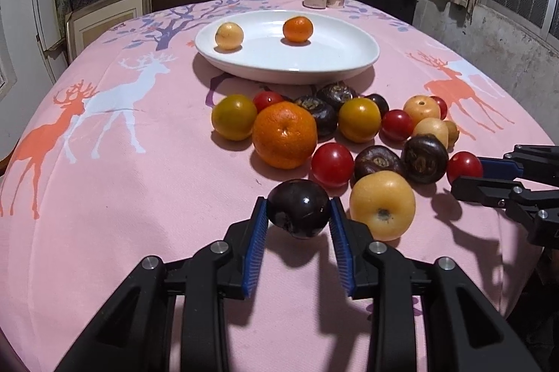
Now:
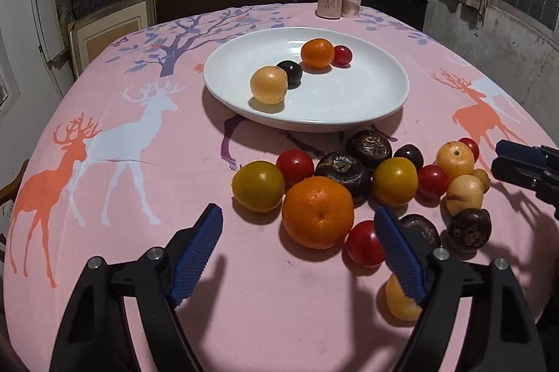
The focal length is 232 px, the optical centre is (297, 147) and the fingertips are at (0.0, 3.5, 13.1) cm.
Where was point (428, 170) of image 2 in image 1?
[392, 113]
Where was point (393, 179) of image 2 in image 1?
[355, 112]
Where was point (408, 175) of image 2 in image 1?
[370, 111]
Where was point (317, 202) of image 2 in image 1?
[281, 115]
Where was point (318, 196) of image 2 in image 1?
[282, 112]
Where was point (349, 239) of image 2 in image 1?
[313, 160]
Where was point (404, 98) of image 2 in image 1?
[374, 59]
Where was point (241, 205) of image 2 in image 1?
[218, 133]
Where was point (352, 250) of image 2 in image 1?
[316, 171]
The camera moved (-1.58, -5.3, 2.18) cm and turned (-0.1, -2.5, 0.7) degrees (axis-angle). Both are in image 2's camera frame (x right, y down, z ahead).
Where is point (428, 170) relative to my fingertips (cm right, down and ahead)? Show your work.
Same point in image 1: (392, 113)
Lens distortion: too large to triangulate
Estimated depth: about 17.4 cm
Right of the camera: about 11.1 cm
Down from the camera: about 2.0 cm
From the fingertips = (right, down, depth) - fingertips = (11.1, 2.0, 17.4) - (0.0, 3.5, 13.1) = (11.1, -1.5, 4.3) cm
Between the fingers? no
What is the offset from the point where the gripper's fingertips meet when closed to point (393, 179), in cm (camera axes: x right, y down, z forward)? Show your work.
Same point in image 1: (355, 112)
Lens distortion: small
Without the rotation = (355, 112) rotated by (0.1, 2.5, -0.7) degrees = (365, 110)
Parallax in y = 110 - 179 = -69 px
Pixels from centre = 110 - 147 = -37 px
Depth = (focal length * move down - pixels from centre * move ahead) / parallax = (232 * (-5.3) - (-37) * 2.18) / (-69) = (-1229.6 - (-80.66)) / (-69) = -1148.94 / (-69) = 16.7 cm
Right of the camera: about 7.4 cm
Down from the camera: about 2.5 cm
From the fingertips = (right, down, depth) - fingertips = (7.4, 2.5, 16.7) - (0.0, 3.5, 13.1) = (7.4, -1.0, 3.6) cm
Between the fingers? no
